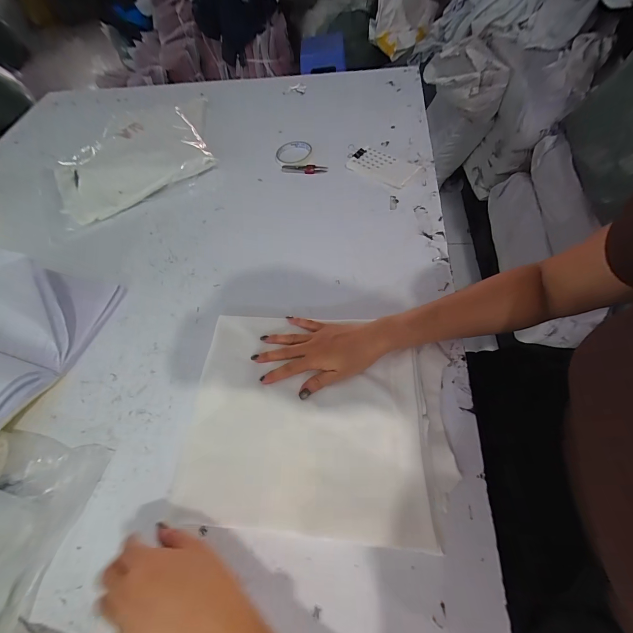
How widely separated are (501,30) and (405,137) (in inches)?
44.59

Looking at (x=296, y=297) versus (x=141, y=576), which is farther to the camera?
(x=296, y=297)

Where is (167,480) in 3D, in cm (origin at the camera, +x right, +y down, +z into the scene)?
(-18.9, 20.8, 37.1)

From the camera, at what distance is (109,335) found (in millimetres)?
481

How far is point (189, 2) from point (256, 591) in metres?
2.06

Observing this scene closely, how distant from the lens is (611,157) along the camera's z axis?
796 mm

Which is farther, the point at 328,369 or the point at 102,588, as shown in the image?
the point at 328,369

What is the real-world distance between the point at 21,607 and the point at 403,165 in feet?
2.88

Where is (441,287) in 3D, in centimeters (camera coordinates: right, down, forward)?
(20.4, -4.7, 47.6)

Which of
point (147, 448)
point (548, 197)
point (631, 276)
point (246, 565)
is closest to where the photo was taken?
point (631, 276)

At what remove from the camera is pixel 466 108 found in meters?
1.26

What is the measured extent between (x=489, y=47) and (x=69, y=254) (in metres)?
1.77

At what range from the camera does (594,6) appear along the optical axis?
1082 millimetres

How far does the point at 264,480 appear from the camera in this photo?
33.9 centimetres

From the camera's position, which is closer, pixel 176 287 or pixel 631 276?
pixel 631 276

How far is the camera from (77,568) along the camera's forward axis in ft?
1.11

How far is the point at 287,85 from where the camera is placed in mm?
802

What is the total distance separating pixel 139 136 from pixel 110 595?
0.84m

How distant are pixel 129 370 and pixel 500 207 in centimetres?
149.5

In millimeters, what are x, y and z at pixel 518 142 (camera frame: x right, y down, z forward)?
(784, -677, 1133)

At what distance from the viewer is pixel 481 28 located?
1316 mm

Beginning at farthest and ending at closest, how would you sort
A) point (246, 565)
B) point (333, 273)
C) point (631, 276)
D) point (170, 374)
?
point (333, 273) > point (170, 374) > point (246, 565) > point (631, 276)

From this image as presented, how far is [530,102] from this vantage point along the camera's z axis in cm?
108.4
